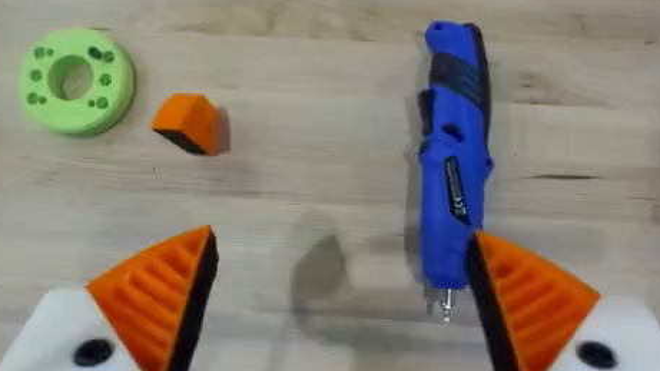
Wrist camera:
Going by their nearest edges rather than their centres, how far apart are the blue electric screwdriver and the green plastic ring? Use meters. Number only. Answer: 0.230
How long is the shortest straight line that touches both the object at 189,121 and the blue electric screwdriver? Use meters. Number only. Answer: 0.158
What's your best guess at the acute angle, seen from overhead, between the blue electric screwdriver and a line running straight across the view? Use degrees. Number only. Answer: 88
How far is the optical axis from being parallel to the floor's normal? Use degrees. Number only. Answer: 8
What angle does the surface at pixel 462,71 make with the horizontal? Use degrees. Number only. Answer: 4
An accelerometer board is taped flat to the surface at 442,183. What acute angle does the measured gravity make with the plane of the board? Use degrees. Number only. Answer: 66
